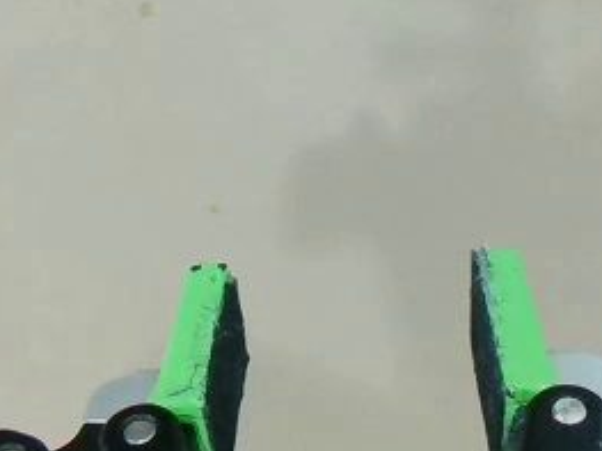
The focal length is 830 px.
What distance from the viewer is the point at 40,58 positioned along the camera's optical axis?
0.346 meters

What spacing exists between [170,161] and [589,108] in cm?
18.1

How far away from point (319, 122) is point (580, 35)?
4.57 inches

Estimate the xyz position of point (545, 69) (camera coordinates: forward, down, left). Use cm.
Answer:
(33.2, -6.4, -10.2)

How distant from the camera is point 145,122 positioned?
0.350 meters

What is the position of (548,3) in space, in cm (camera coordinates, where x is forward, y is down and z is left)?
(32.4, -9.1, -10.2)

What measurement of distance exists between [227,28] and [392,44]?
0.069 metres

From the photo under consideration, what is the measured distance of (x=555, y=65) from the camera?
331 millimetres

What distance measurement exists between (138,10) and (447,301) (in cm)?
18.3

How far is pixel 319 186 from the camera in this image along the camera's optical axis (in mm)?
352

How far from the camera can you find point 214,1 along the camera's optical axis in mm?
334

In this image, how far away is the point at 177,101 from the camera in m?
0.347

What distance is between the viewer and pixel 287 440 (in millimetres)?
386

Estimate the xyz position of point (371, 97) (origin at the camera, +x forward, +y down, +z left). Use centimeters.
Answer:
(34.0, -5.3, -2.9)

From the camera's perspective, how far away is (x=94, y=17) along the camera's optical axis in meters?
0.340

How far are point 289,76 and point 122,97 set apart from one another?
7.3 cm

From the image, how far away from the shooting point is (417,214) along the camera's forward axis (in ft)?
1.155

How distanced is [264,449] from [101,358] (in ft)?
0.287
